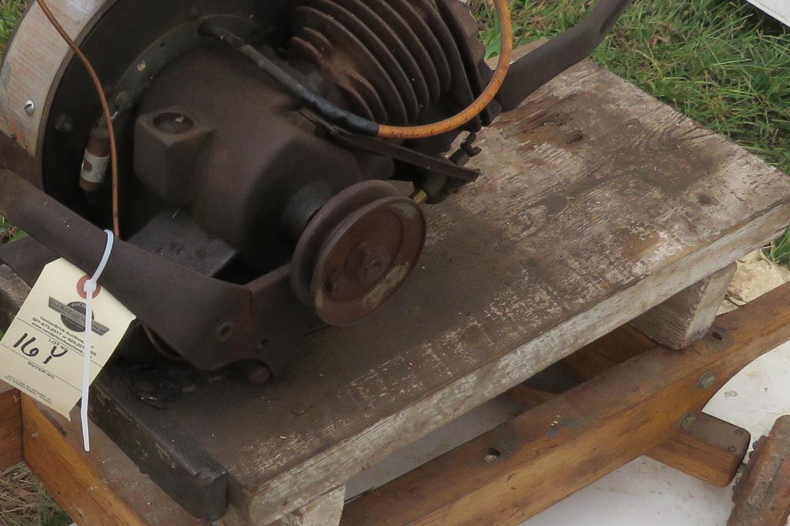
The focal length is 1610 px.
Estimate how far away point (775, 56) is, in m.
1.86
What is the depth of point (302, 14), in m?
1.03
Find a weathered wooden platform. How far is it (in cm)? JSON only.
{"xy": [465, 310], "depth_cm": 109.7}
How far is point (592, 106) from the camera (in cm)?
129.2
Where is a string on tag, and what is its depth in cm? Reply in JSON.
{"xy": [90, 333], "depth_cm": 94.9}
